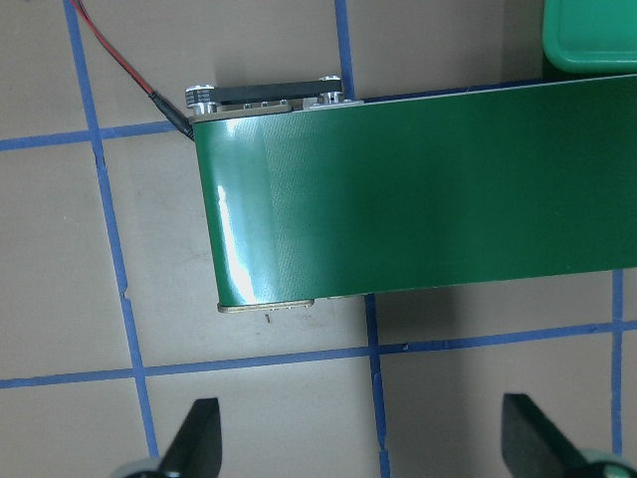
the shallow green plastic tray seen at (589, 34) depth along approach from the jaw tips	0.270 m
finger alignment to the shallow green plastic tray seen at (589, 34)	Right by 0.221 m / up by 0.210 m
